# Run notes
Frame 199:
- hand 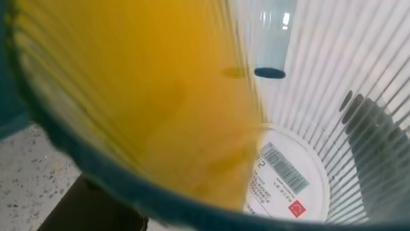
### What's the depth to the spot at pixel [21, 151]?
Roughly 0.207 meters from the viewpoint.

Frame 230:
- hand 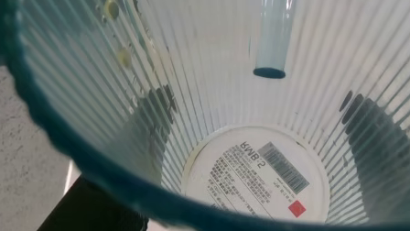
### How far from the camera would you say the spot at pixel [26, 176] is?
Estimated at 0.328 meters.

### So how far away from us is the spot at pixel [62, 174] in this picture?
Depth: 0.409 meters.

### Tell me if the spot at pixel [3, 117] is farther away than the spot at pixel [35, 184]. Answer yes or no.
no

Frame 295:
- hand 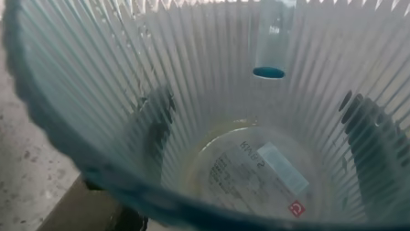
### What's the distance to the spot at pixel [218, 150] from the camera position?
Around 0.158 meters.

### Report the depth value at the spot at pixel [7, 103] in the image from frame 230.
0.249 meters, roughly.

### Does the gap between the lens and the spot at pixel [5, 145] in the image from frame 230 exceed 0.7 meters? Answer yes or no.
no

